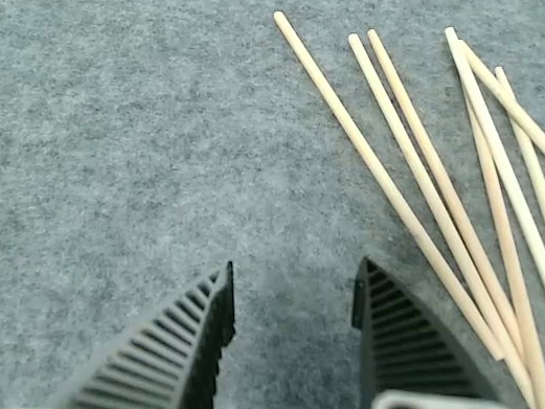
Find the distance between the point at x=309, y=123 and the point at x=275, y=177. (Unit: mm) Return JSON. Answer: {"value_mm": 34}
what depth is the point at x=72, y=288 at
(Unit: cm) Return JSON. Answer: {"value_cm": 18.2}
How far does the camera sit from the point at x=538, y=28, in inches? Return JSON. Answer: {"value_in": 10.5}
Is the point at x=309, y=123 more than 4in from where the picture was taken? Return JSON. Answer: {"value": true}
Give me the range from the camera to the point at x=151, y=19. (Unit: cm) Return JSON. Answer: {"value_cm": 24.9}
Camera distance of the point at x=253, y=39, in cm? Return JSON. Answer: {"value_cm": 24.7}
